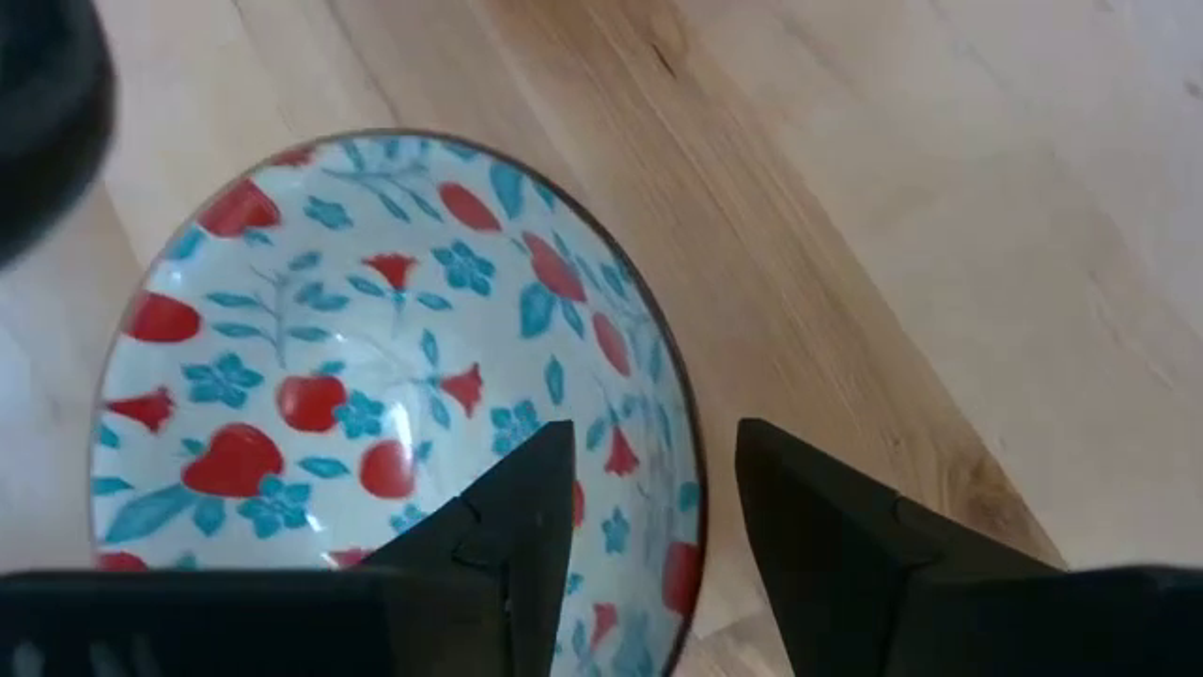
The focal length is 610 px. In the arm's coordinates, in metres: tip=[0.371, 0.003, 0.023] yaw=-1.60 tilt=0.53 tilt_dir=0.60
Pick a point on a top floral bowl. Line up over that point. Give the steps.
Top floral bowl: at (395, 309)
Where the gripper would land: (698, 436)
Gap right in the picture ~ -0.066 m
Gap up in the picture ~ 0.030 m
Picture right, in the arm's axes = (cos(yaw), sin(yaw)) = (cos(-1.60), sin(-1.60)) = (-0.029, -1.000)
Picture up, in the arm's axes = (-sin(yaw), cos(yaw)) = (1.000, -0.029)
Move = gap right * picture right + gap up * picture up = -0.066 * (-0.029, -1.000) + 0.030 * (1.000, -0.029) = (0.032, 0.065) m
Goal = tip + move = (0.371, 0.003) + (0.032, 0.065) = (0.403, 0.068) m
Length of the move = sqrt(0.032**2 + 0.065**2) = 0.072 m
Lined up already (within 0.02 m)? 0.072 >= 0.02, so no
